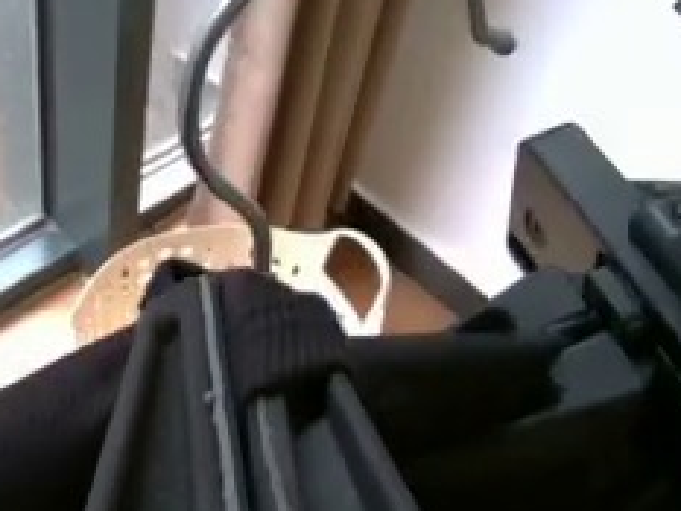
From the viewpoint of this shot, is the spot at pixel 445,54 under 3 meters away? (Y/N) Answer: Y
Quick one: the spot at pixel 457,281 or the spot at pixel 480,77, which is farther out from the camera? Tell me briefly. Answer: Looks like the spot at pixel 457,281.
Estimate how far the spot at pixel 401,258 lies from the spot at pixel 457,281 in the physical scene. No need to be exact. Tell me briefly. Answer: Roughly 0.1 meters.
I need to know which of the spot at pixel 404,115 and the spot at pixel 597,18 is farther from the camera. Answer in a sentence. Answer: My answer is the spot at pixel 404,115.
